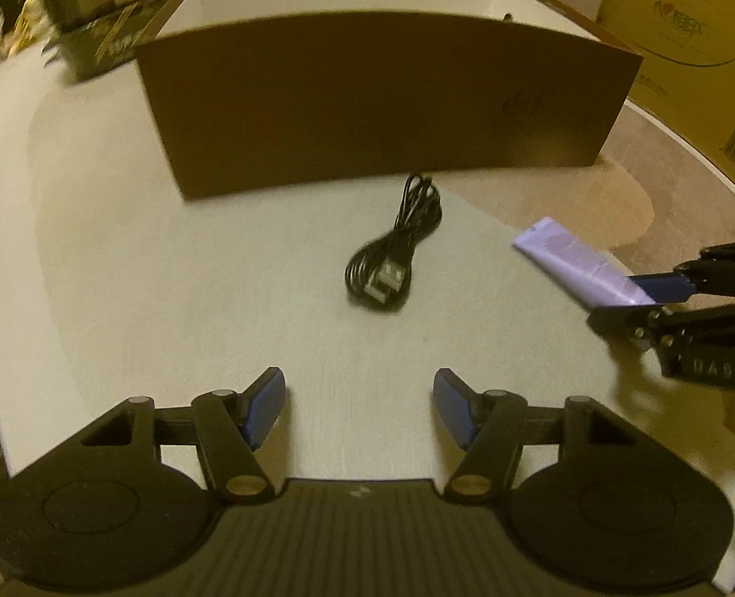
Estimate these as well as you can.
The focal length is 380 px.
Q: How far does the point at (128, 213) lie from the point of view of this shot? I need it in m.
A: 0.228 m
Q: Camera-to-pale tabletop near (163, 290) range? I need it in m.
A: 0.199 m
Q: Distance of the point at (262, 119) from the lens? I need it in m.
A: 0.196 m
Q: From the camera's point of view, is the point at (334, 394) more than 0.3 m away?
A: nope
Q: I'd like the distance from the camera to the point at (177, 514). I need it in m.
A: 0.050 m
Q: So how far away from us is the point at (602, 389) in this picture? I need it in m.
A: 0.181 m
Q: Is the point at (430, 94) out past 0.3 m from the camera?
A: nope
